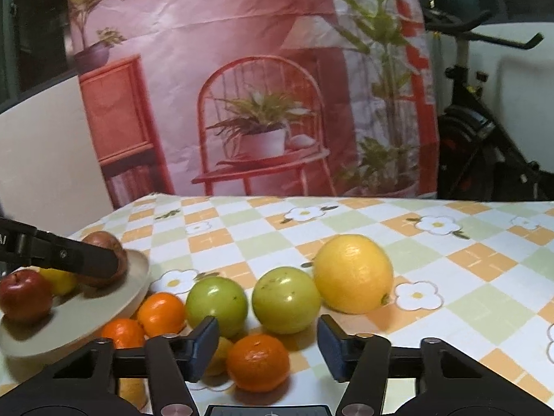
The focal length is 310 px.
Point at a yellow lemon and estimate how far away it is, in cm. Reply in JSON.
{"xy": [354, 276], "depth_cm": 19.4}
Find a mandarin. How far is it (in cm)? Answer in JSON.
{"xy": [258, 360], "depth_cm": 15.8}
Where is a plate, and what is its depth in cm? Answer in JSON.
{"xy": [76, 319], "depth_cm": 26.3}
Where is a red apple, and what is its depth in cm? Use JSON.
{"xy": [24, 295], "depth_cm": 23.7}
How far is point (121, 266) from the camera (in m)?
0.31
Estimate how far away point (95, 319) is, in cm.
26.0
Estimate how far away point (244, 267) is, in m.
0.32
